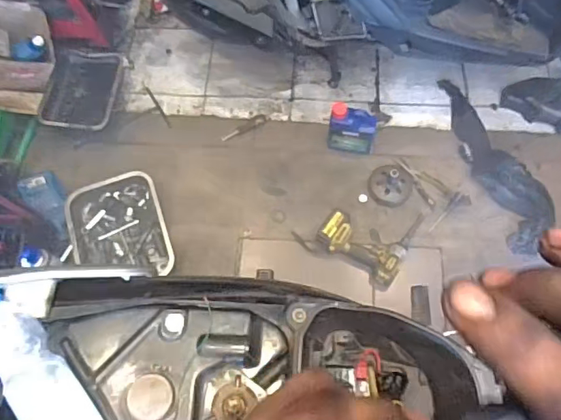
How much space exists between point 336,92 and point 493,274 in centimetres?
177.6

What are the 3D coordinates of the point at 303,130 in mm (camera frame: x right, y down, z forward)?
(83, -278, 1758)

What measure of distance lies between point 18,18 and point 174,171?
0.712 metres

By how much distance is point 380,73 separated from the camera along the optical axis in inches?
75.24

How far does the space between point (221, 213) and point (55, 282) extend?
0.923 m

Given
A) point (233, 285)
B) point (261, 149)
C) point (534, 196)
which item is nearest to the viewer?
point (233, 285)

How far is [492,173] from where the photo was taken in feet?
5.402

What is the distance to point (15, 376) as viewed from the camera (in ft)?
1.979

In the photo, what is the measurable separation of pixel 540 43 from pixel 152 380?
1538 mm

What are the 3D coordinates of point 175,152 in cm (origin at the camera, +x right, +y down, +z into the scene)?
(-35.8, -19.7, 173.4)

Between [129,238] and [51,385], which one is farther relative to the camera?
[129,238]

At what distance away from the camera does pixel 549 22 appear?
150.3 centimetres

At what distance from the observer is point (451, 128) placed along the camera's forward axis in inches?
69.69

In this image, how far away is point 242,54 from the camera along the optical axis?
1.954 meters

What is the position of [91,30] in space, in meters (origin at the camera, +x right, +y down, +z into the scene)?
(-0.652, -0.620, 1.767)

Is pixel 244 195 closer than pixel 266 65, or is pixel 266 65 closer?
pixel 244 195

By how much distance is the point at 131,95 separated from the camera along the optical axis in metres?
1.924

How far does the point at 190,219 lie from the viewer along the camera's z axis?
1599mm

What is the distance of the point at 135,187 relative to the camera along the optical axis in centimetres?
164.7

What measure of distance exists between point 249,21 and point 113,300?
1.036 metres

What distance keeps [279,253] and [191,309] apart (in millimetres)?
912

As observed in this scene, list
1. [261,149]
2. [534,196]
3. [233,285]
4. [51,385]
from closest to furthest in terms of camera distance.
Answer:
[51,385]
[233,285]
[534,196]
[261,149]

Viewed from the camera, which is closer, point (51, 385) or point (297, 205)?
point (51, 385)
